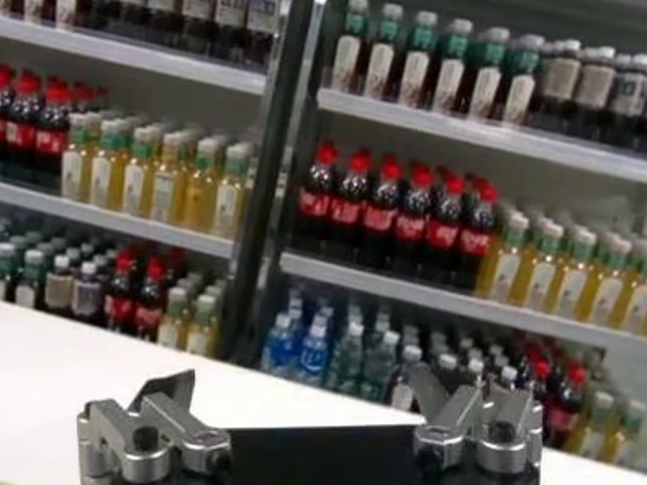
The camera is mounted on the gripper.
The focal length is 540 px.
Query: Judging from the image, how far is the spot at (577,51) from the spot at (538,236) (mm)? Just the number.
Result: 381
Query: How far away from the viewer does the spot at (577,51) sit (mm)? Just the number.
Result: 1139
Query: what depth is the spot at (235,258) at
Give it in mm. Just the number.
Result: 1124
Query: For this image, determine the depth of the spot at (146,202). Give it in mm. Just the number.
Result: 1221
